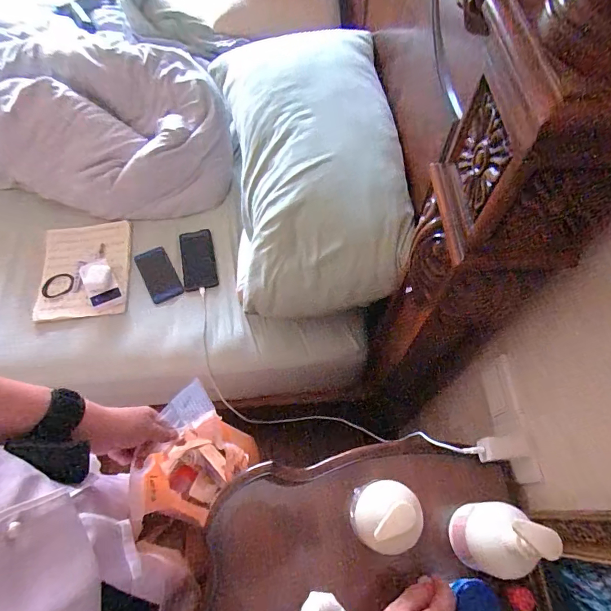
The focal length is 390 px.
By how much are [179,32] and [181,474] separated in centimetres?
115.2

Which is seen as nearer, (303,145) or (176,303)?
(303,145)

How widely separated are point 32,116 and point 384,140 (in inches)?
29.67

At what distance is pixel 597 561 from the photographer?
13.63 inches

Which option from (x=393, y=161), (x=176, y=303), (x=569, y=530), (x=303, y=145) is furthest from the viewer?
(x=176, y=303)

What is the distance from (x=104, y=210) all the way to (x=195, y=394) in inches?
22.95

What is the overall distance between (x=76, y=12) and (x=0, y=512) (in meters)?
1.416

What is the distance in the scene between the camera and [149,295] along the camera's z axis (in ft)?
2.854

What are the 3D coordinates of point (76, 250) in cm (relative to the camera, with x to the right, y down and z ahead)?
(-50.6, -11.9, 91.1)

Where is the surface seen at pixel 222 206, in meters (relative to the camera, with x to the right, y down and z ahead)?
(-0.200, -0.241, 0.996)

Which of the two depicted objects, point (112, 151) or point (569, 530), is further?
point (112, 151)

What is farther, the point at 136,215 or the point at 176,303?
the point at 136,215

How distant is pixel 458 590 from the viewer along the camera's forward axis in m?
0.415

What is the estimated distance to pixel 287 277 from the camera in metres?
0.710

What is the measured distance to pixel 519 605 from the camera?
1.259 ft

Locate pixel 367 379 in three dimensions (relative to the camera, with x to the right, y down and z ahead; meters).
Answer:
(0.137, 0.165, 0.852)

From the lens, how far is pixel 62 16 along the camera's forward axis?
45.56 inches

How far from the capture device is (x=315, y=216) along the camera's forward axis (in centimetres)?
67.4

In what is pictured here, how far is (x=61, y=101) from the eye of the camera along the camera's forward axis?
2.913 feet

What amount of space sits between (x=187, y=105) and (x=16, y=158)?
0.395 metres

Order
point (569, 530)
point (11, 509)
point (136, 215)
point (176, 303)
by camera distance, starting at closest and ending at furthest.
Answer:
point (11, 509)
point (569, 530)
point (176, 303)
point (136, 215)

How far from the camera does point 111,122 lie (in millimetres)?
927

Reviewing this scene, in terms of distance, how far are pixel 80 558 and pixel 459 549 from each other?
0.395 metres
